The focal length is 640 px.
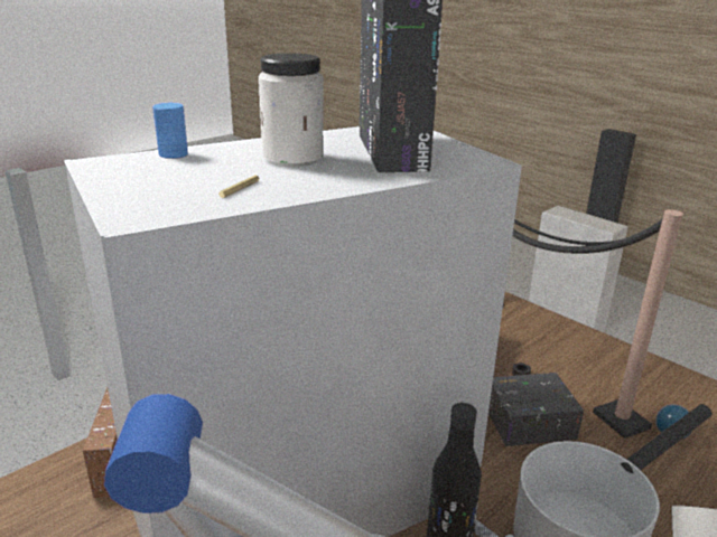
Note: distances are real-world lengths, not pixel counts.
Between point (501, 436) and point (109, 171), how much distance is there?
0.725 metres

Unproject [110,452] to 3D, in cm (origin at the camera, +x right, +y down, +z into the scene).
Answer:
(-34.2, 25.4, 88.1)

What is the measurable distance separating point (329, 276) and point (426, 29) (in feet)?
0.853

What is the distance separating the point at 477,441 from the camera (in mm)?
877

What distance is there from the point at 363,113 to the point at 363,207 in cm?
18.8

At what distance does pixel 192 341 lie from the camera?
593 mm

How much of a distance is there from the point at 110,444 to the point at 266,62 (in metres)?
0.569

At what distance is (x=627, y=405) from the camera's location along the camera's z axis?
3.467 ft

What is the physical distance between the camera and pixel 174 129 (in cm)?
69.8

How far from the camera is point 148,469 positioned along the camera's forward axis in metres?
0.428

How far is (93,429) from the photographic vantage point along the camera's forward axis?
913mm

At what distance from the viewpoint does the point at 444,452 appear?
76.9 cm

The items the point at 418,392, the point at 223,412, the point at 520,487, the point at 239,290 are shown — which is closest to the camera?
the point at 239,290

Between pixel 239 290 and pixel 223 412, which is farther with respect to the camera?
pixel 223 412

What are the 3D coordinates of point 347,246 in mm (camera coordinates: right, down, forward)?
(-11, -22, 637)

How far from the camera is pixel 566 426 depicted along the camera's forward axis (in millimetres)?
1026

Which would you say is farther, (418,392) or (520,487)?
(520,487)

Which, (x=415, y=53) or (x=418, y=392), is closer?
(x=415, y=53)

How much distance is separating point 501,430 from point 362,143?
0.539 metres

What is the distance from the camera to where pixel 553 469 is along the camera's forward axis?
91.5 centimetres

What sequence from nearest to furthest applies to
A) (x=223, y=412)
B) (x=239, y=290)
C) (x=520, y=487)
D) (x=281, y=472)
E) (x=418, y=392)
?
(x=239, y=290) → (x=223, y=412) → (x=281, y=472) → (x=418, y=392) → (x=520, y=487)

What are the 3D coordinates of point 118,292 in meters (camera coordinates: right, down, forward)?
(-0.203, 0.020, 0.539)

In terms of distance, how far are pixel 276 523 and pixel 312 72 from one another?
1.430 feet
